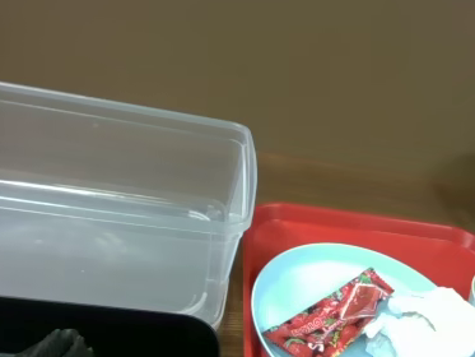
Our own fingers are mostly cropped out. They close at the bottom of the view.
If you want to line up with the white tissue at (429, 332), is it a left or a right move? right
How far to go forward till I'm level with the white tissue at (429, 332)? 0.164m
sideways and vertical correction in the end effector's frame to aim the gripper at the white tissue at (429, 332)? right 0.104m / down 0.148m
